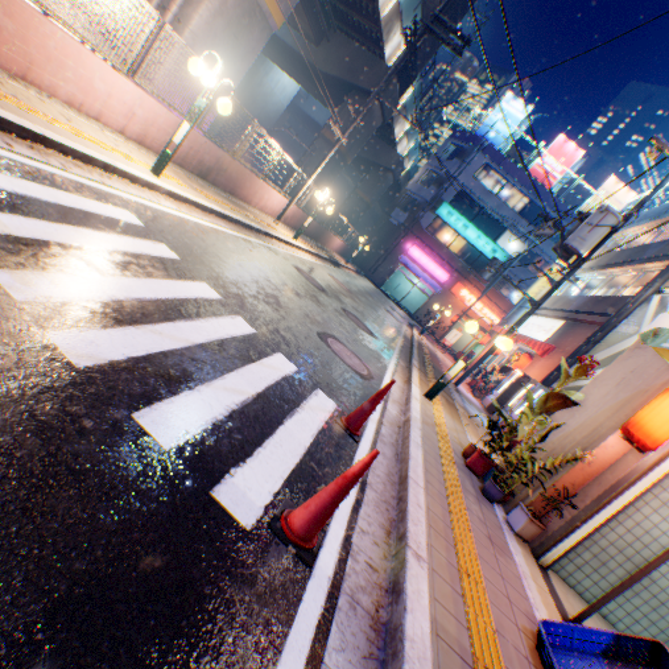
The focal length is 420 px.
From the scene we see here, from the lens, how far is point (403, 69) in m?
23.0

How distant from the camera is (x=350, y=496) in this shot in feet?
12.8

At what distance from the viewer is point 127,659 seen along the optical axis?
155 cm

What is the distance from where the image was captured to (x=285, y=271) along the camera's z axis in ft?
37.6

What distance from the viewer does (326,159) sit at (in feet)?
55.4

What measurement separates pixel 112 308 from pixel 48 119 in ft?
14.3

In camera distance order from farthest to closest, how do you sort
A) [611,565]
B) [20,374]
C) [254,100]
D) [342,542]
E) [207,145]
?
[254,100], [207,145], [611,565], [342,542], [20,374]

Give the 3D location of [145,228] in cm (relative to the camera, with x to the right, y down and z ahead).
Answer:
(-269, -149, 589)

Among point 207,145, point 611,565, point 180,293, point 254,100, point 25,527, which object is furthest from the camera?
point 254,100

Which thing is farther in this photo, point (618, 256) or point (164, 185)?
point (618, 256)

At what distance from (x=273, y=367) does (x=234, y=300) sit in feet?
5.11

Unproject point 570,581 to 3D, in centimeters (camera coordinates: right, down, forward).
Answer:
(319, 338, 585)

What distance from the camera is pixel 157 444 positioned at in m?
2.62

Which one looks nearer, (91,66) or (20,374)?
(20,374)

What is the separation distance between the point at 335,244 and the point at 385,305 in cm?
612

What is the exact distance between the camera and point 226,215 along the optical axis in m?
10.7

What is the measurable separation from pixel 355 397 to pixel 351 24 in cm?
2251

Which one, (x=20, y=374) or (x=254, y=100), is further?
(x=254, y=100)

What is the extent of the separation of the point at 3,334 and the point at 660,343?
21.1 feet

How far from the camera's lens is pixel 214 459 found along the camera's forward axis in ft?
9.53

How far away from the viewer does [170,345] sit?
3761mm

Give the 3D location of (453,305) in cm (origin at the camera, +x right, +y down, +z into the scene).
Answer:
(1119, -268, 4129)

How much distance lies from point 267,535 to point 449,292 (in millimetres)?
40510
